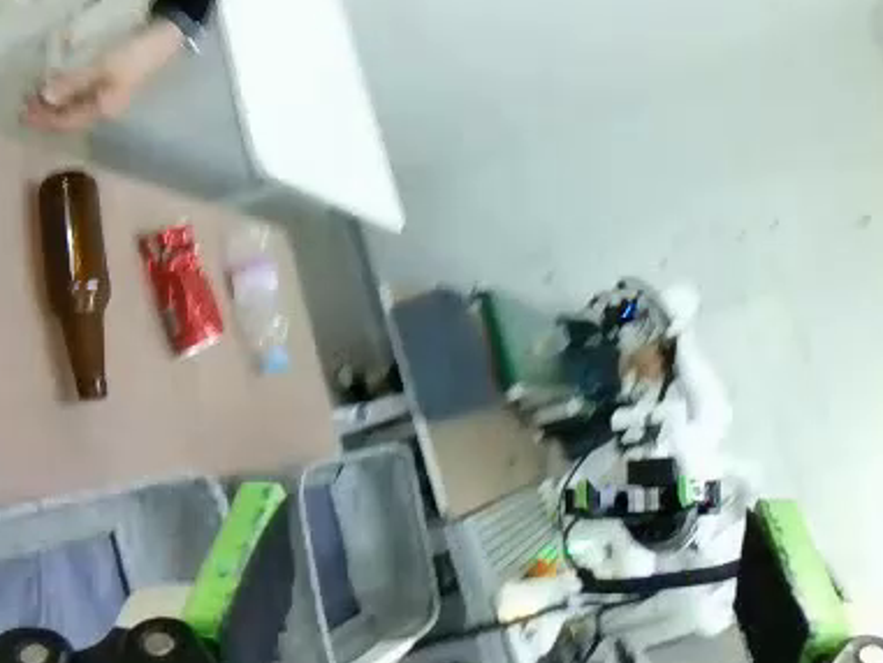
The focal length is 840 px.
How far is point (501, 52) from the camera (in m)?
3.007
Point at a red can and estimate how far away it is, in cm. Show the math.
Location: (181, 293)
Edges: (161, 230), (203, 348)
Span in pixels = √((203 - 161)² + (348 - 230)²) = 125 px
True span ≈ 12.3 cm
Distance = focal length × true span / span in pixels = 840 × 12.3 / 125 = 82.7 cm
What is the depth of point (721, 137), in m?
3.608
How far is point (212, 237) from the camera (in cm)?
94.5
